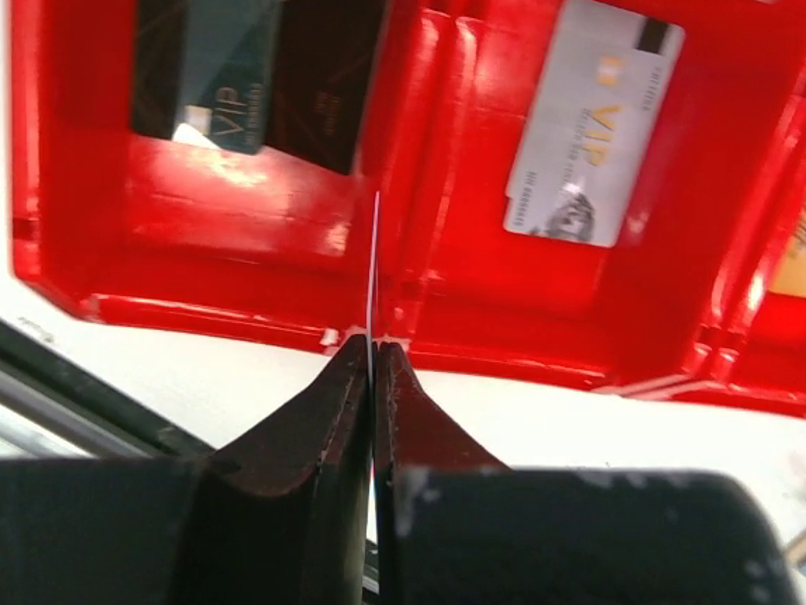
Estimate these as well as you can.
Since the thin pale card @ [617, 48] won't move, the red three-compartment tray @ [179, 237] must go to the right in the image to meet it.
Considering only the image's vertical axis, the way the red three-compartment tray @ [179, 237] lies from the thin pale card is down.
